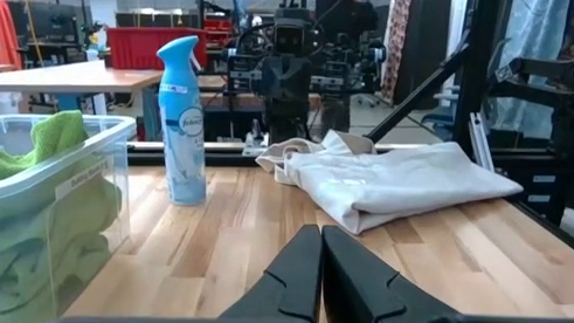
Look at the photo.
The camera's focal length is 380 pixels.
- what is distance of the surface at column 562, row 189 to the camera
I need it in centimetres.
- ~80 centimetres
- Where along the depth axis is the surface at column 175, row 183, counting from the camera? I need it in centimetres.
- ~58 centimetres
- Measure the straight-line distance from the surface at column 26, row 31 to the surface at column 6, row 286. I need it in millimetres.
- ~5242 millimetres
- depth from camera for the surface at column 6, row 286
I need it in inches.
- ~11 inches
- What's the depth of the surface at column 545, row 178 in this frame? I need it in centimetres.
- ~79 centimetres
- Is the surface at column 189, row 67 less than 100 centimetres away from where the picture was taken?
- Yes
